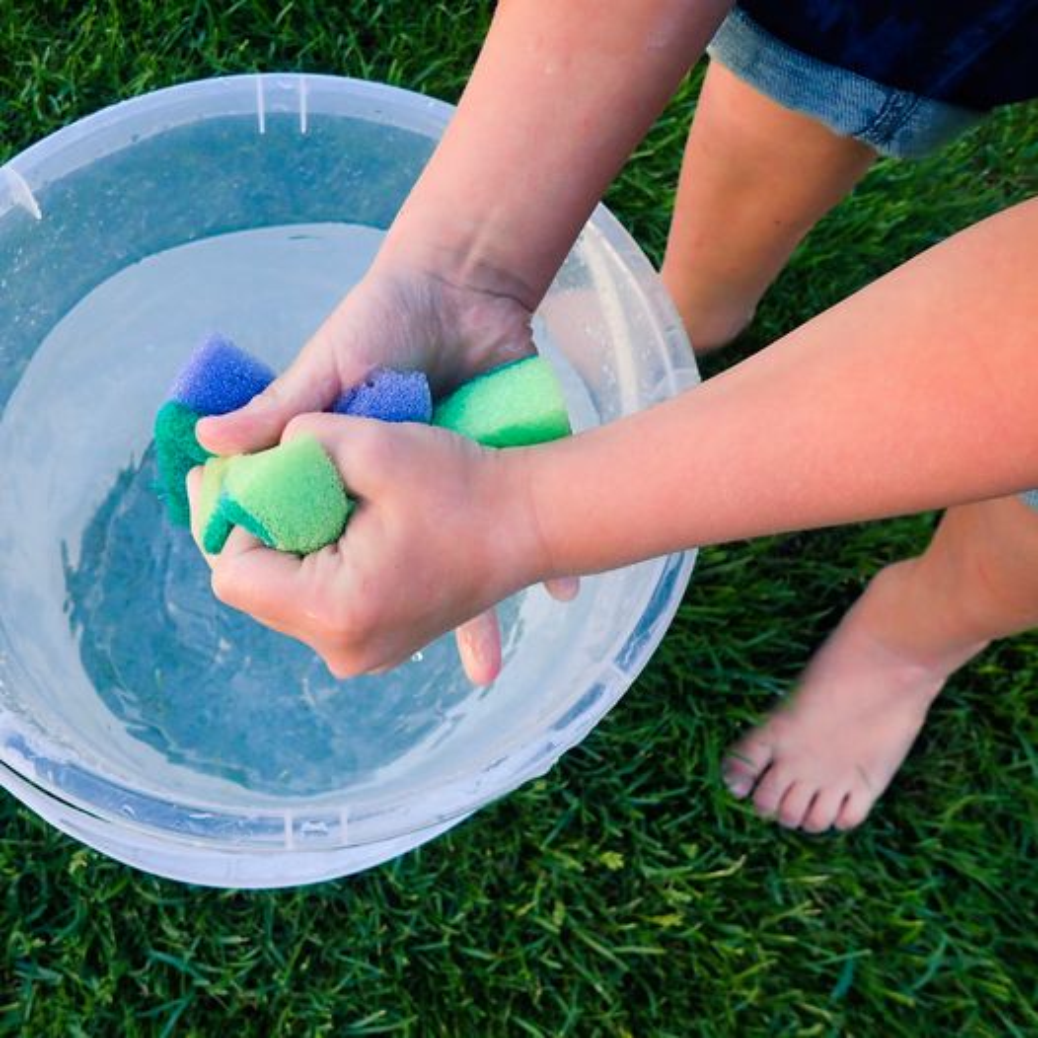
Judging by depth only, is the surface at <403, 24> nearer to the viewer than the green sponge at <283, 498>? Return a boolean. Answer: False
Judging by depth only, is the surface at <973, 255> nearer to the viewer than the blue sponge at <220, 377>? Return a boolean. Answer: True
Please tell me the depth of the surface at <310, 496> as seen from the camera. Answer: Estimated at 67.8 centimeters.
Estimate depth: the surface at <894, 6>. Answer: That's 72.5 centimeters.
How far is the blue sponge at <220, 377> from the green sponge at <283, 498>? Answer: About 10.0 centimeters.
